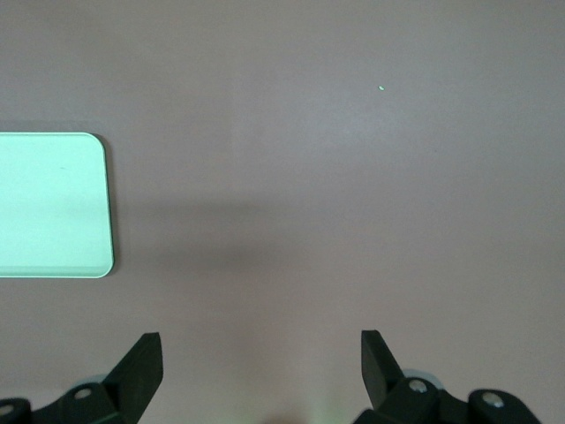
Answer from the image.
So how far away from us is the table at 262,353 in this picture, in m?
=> The table at 262,353 sits about 0.665 meters away.
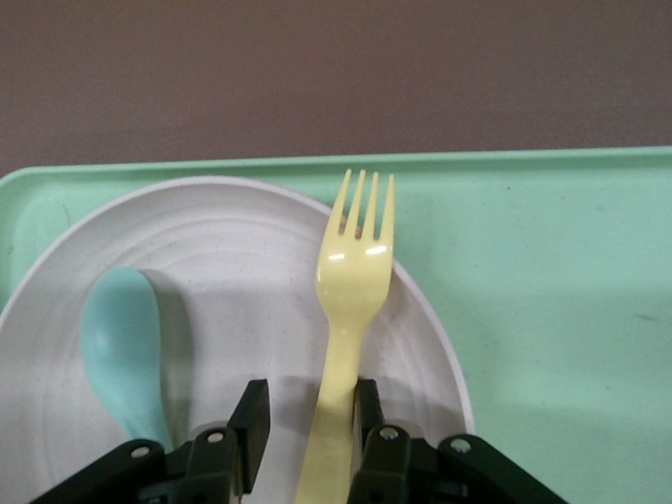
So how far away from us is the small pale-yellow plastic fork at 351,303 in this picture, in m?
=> The small pale-yellow plastic fork at 351,303 sits about 0.145 meters away.
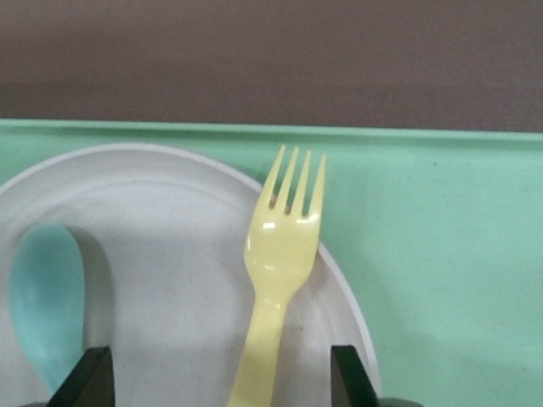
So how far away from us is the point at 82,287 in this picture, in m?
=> The point at 82,287 sits about 0.210 meters away.
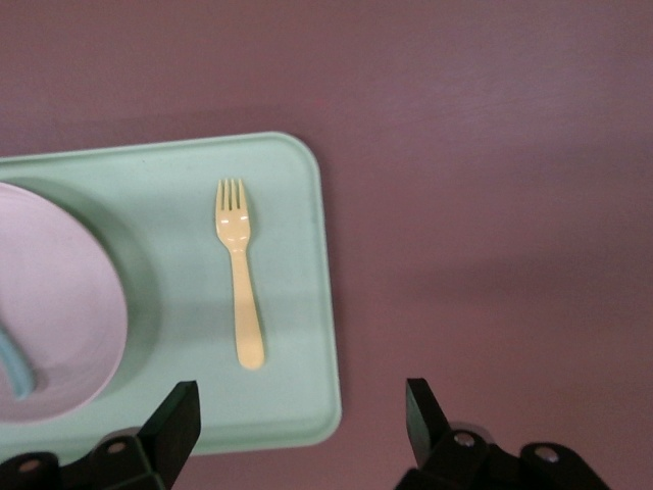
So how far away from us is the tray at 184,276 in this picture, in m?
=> The tray at 184,276 sits about 0.315 meters away.
